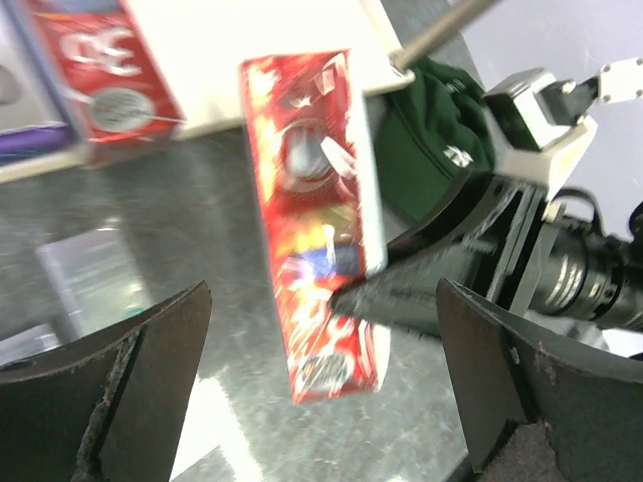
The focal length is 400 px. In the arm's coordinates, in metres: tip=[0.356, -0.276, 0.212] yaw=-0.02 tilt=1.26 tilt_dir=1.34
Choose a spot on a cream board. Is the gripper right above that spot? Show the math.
Cream board: pixel (199, 39)
Where the gripper would land: (184, 333)
Offset right in the image: about -0.032 m, after correcting for the viewing angle (in raw pixels, the point is right of the landing spot)
Offset up in the image: about 0.214 m
Image right, in the arm's axes = (cos(yaw), sin(yaw)) = (cos(-0.02), sin(-0.02)) = (1.000, -0.020)
Image up, in the arm's axes = (-sin(yaw), cos(yaw)) = (0.020, 1.000)
Move = offset right * image right + offset up * image up = -0.032 * (1.000, -0.020) + 0.214 * (0.020, 1.000) = (-0.028, 0.215) m
Target = tip + move = (0.356, -0.276) + (-0.028, 0.215) = (0.328, -0.061) m
Distance to move = sqrt((-0.028)^2 + 0.215^2) = 0.217 m
Lined up (within 0.02 m)? 0.217 >= 0.02, so no
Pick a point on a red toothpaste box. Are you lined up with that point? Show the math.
Red toothpaste box: pixel (124, 109)
Where the gripper would land: (184, 333)
Offset right in the image: about -0.074 m
Offset up in the image: about 0.112 m
Image right, in the arm's axes = (cos(yaw), sin(yaw)) = (cos(-0.02), sin(-0.02)) = (1.000, -0.020)
Image up, in the arm's axes = (-sin(yaw), cos(yaw)) = (0.020, 1.000)
Move = offset right * image right + offset up * image up = -0.074 * (1.000, -0.020) + 0.112 * (0.020, 1.000) = (-0.072, 0.113) m
Target = tip + move = (0.356, -0.276) + (-0.072, 0.113) = (0.284, -0.163) m
Distance to move = sqrt((-0.072)^2 + 0.113^2) = 0.134 m
Lined up (within 0.02 m)? 0.134 >= 0.02, so no
